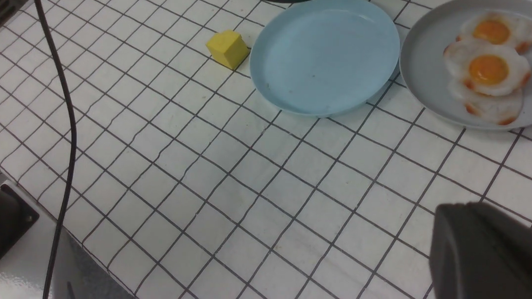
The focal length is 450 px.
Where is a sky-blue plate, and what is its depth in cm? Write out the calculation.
Pixel: (326, 48)
Opposite edges: (252, 78), (397, 35)
Size in the image = √((397 − 252)² + (78 − 35)²) = 151 px
Real size ≈ 18.5 cm
Depth = focal length × real size ÷ size in the image = 450 × 18.5 ÷ 151 = 55.1 cm
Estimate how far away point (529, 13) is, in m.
0.51
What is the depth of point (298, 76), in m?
0.56
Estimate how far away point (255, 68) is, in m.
0.56
